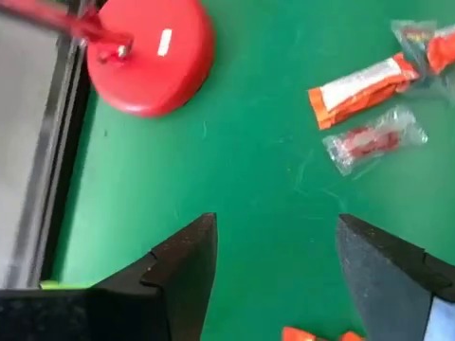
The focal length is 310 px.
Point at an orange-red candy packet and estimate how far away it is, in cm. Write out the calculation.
Pixel: (352, 94)
Edge pixels: (356, 72), (370, 105)
Apparent size = sqrt((370 - 356)**2 + (105 - 72)**2) = 36 px
Actual size ~ 3.2 cm
Depth = focal length * actual size / apparent size = 310 * 3.2 / 36 = 27.6 cm
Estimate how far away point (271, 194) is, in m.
0.30
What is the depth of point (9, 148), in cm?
39.6
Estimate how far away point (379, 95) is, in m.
0.26
